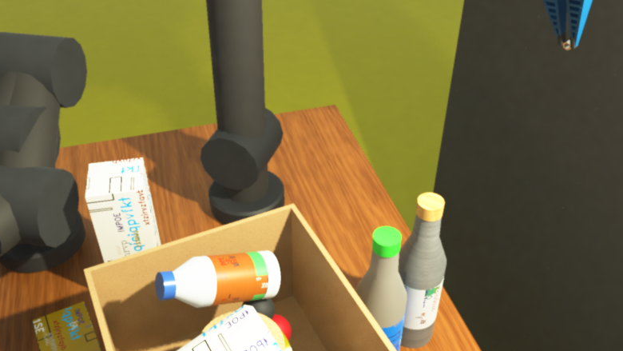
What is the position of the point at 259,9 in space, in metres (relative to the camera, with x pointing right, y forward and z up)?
(-0.067, 0.831, 0.216)

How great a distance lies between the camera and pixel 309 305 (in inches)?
33.24

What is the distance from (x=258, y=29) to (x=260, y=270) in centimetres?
32.7

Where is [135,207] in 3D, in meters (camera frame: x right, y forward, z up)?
(-0.223, 0.806, -0.040)

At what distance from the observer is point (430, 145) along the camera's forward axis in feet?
7.59

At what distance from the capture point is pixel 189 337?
33.33 inches

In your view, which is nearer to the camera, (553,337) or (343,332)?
(343,332)

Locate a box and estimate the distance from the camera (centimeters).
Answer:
(121,208), 80.2 centimeters

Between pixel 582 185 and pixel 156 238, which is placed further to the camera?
pixel 582 185

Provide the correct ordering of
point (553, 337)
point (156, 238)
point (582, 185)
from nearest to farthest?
point (156, 238), point (582, 185), point (553, 337)

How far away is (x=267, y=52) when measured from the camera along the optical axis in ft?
9.38

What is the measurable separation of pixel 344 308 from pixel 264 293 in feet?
0.30

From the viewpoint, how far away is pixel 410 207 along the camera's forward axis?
2048 millimetres

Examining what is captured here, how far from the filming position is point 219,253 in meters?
0.79

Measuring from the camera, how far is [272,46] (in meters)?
2.90

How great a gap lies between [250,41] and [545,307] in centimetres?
72.8

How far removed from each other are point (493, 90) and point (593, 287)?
15.89 inches

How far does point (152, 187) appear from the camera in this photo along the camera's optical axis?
1.09m

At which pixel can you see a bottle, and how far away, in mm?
(221, 279), 684 mm
